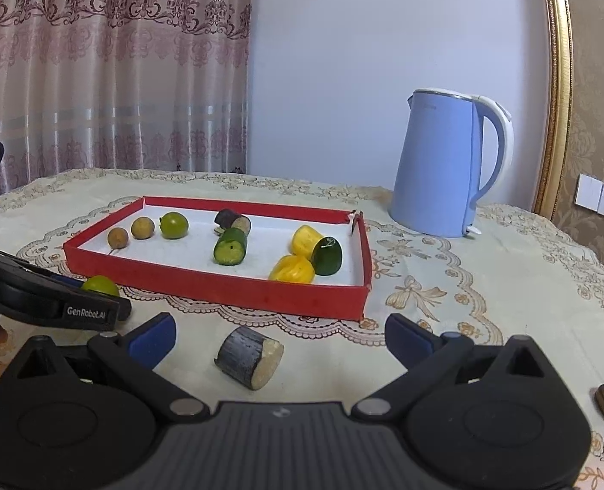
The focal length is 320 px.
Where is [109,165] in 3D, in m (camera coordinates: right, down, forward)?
(-0.713, -0.295, 1.007)

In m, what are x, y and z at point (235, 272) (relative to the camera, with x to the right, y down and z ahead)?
(-0.069, 0.029, 0.329)

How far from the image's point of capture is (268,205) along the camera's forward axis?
43.3 cm

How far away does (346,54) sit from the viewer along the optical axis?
1.114m

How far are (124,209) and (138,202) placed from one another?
3.5 centimetres

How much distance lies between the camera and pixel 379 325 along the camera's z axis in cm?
26.8

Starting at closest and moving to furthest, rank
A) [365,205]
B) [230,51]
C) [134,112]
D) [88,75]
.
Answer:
[365,205]
[88,75]
[134,112]
[230,51]

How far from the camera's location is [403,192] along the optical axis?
0.509m

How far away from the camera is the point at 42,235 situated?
361mm

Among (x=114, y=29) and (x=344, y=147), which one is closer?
(x=114, y=29)

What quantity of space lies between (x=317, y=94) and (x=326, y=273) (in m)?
1.116

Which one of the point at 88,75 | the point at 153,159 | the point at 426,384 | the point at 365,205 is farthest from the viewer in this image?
the point at 153,159

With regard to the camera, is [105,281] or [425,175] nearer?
[105,281]

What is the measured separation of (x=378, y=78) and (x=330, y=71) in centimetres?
20.5

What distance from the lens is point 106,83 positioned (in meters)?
0.872

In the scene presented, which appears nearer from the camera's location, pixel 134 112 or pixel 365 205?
pixel 365 205

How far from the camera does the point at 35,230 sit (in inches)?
14.58

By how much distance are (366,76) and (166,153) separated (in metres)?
0.842

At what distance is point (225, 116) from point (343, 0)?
29.82 inches

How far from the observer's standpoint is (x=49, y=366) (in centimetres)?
6.2

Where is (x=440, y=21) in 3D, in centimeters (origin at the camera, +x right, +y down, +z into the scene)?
(52.1, -80.1, 86.7)

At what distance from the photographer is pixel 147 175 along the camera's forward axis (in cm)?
68.3

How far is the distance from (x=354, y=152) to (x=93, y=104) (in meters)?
1.013
